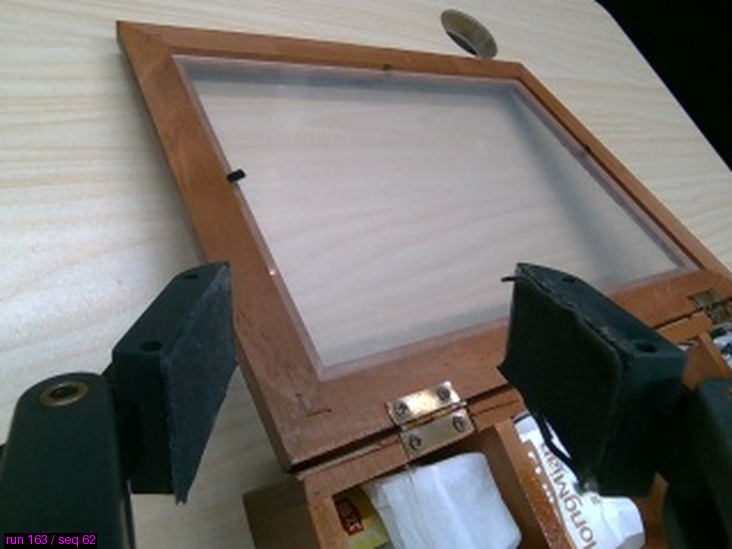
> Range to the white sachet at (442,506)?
~13.4 cm.
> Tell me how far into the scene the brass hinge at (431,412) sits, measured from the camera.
~13.9 cm.
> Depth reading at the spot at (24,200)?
~16.2 cm.
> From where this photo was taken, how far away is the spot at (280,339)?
~13.6 cm.
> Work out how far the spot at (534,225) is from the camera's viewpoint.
~28.9 cm.
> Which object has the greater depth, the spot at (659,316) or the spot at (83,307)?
The spot at (659,316).
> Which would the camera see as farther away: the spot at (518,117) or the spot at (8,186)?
The spot at (518,117).
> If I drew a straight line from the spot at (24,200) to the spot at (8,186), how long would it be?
~0.7 cm.
